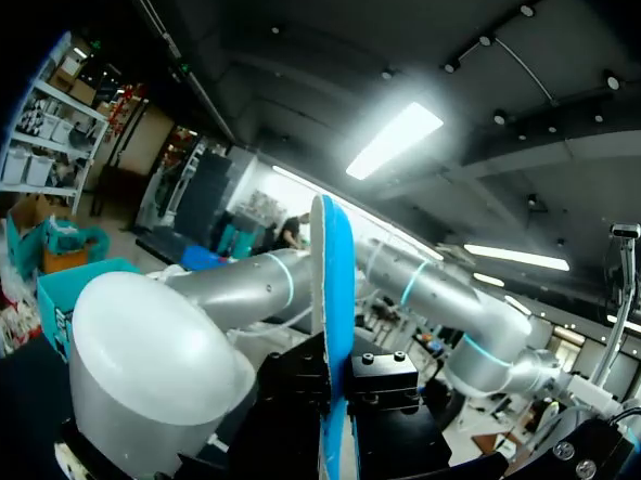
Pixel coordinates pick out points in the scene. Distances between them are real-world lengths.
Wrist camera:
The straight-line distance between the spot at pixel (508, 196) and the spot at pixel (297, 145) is 13.2 feet.
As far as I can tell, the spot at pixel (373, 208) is 15.4 feet from the camera.
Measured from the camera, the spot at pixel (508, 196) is 7.9 feet away.
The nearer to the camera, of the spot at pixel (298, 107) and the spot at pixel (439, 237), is the spot at pixel (298, 107).
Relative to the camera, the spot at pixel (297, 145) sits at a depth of 15.0 feet.
